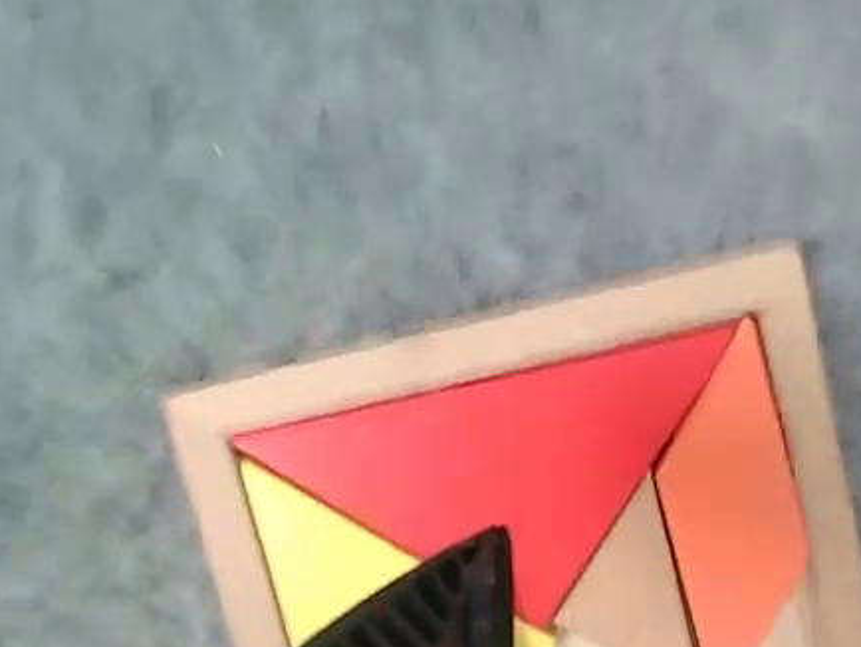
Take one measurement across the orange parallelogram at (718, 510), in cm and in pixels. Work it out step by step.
Real size ≈ 2.6 cm
Opposite edges: (664, 524), (797, 491)
Size in the image = √((797 − 664)² + (524 − 491)²) = 137 px
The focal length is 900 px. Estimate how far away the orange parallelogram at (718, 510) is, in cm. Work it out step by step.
Depth = focal length × real size ÷ size in the image = 900 × 2.6 ÷ 137 = 17.1 cm
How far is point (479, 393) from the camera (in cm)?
16.6
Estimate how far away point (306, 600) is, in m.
0.170
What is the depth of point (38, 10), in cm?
16.5
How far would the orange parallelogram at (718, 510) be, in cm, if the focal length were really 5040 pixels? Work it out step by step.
Depth = focal length × real size ÷ size in the image = 5040 × 2.6 ÷ 137 = 95.6 cm
